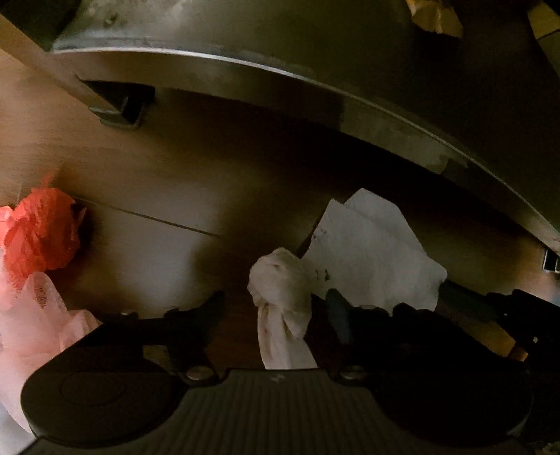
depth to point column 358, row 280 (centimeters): 18.5
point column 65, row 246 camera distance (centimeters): 14.1
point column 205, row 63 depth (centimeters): 7.0
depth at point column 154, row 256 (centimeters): 17.2
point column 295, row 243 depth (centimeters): 18.2
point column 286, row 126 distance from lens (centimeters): 17.2
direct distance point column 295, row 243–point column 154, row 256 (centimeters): 10.1
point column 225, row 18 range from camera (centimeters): 6.5
